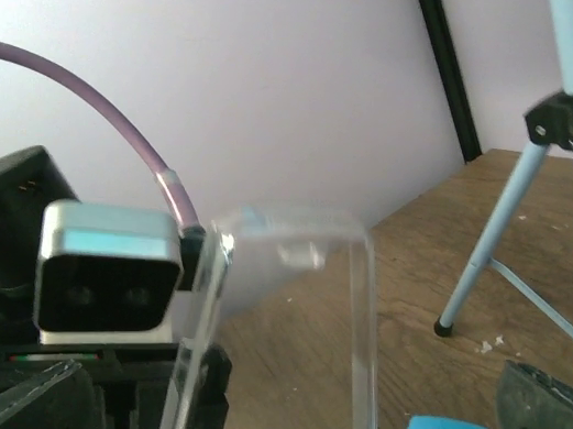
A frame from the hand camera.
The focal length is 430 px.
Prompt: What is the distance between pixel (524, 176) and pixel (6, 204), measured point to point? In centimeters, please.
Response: 29.7 cm.

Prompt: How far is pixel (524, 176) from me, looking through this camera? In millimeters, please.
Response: 280 mm.

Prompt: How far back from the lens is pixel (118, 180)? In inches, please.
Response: 26.1 in.

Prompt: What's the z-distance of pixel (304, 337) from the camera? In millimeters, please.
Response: 599 mm.

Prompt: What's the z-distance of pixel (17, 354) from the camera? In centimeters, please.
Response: 15.4 cm.

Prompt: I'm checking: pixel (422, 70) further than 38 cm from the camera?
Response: Yes.

